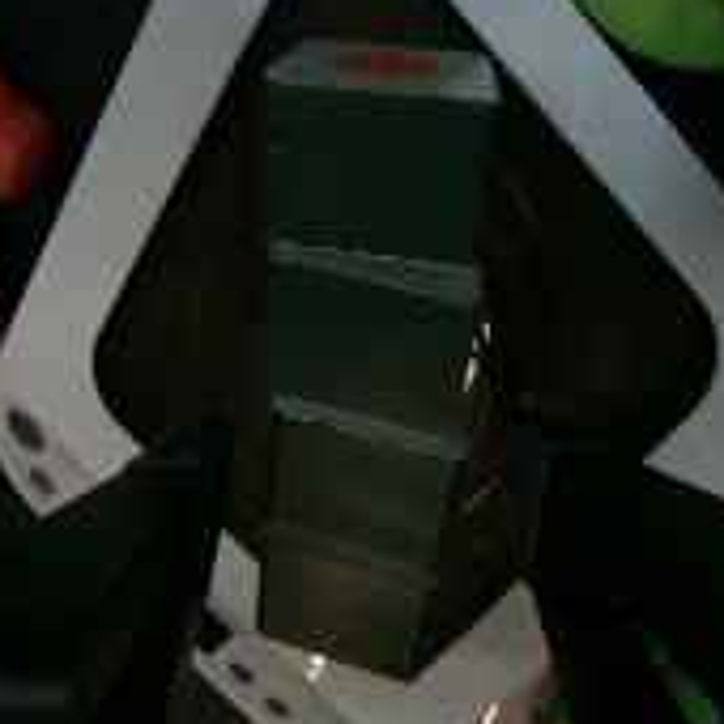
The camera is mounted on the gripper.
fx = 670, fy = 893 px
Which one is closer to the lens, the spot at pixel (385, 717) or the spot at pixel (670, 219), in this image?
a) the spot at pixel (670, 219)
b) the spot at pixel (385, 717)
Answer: a) the spot at pixel (670, 219)
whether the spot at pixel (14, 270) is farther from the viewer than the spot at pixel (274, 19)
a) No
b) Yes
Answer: b) Yes
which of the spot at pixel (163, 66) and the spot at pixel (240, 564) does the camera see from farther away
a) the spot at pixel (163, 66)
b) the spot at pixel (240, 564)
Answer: b) the spot at pixel (240, 564)
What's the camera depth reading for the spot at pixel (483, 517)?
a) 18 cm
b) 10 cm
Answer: a) 18 cm
